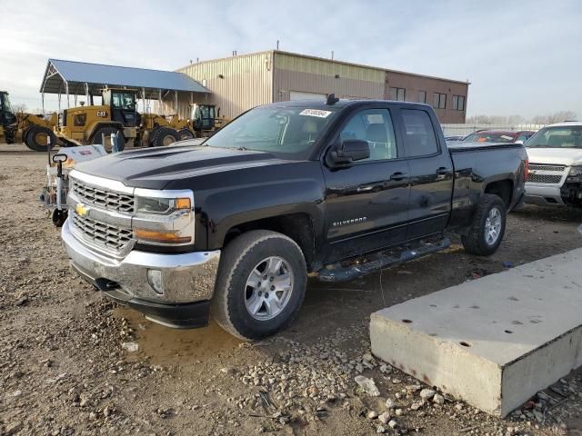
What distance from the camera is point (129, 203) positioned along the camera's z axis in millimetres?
3223

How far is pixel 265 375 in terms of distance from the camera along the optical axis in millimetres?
3258

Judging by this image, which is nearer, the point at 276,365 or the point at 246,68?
the point at 276,365

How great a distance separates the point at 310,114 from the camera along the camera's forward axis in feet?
14.6

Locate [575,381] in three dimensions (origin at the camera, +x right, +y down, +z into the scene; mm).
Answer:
(1927, 1113, 3232)

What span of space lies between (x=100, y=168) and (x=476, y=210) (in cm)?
431

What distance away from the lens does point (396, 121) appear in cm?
479

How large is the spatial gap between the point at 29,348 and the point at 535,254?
240 inches

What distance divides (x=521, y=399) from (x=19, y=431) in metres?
2.91

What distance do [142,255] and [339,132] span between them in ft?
6.63

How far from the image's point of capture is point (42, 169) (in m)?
15.6

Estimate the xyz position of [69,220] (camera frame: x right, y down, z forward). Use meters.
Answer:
(-1.90, 0.02, 4.08)

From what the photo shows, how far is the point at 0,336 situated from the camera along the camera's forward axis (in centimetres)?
365

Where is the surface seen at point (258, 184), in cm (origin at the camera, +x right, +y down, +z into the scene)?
(-24, -24, 350)

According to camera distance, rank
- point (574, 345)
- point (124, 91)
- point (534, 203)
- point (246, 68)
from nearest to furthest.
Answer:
point (574, 345) < point (534, 203) < point (124, 91) < point (246, 68)

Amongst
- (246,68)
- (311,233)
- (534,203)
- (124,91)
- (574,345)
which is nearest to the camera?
(574,345)

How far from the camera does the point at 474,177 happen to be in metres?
5.62

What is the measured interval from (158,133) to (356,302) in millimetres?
19732

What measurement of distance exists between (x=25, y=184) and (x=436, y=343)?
38.0 feet

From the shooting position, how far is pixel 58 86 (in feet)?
119

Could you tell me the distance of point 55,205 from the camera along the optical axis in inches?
257

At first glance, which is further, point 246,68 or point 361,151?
point 246,68

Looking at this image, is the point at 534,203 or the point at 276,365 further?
the point at 534,203
